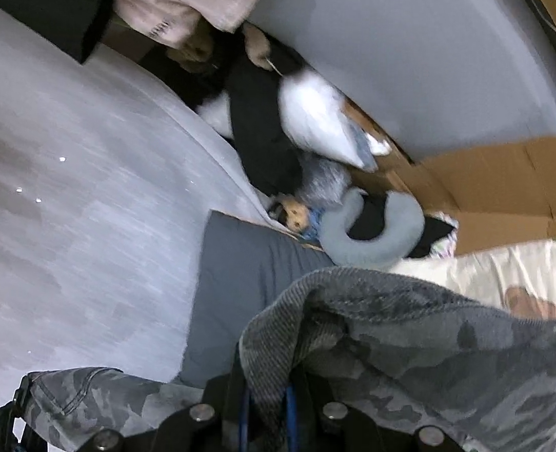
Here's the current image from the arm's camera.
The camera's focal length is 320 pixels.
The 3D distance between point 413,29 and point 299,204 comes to 56 cm.
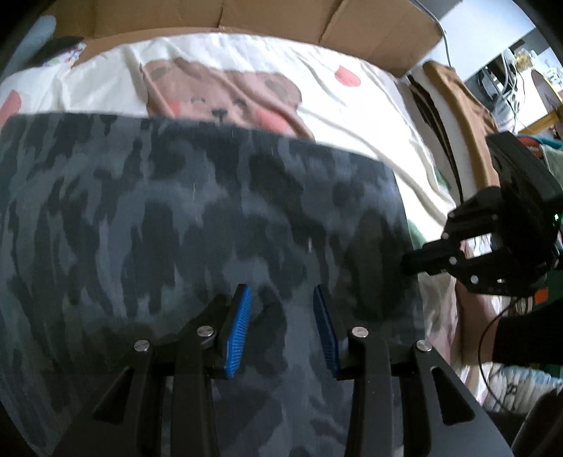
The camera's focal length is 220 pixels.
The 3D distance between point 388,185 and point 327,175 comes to 7 cm.
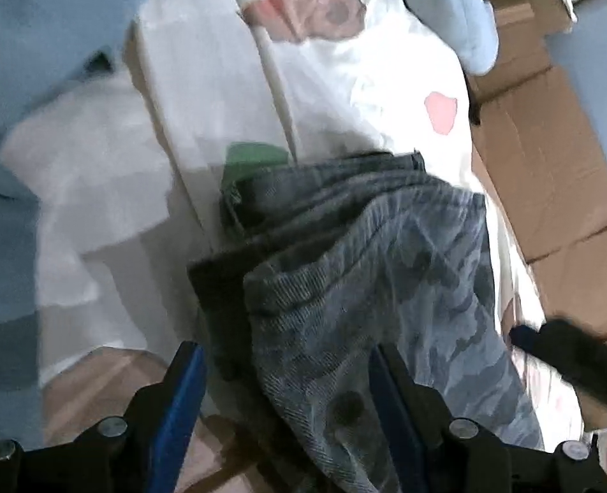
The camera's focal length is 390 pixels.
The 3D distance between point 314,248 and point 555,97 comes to 68 cm.
